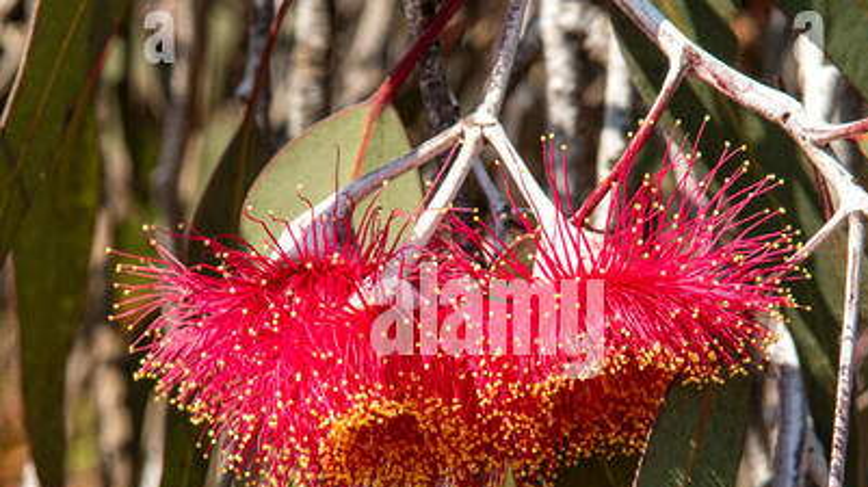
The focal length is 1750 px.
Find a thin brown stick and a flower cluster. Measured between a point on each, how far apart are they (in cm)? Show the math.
Thin brown stick: at (840, 431), depth ≈ 26.0 cm
Flower cluster: at (459, 340), depth ≈ 26.6 cm
Offset in the image plane ≈ 5.8 cm
Depth offset = 26.6 - 26.0 = 0.6 cm
Straight-line distance = sqrt(offset in the image plane^2 + depth offset^2) = sqrt(5.8^2 + 0.6^2) = 5.8 cm
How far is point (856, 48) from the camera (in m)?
0.31
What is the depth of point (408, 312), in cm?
26.4
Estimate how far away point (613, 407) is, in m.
0.28
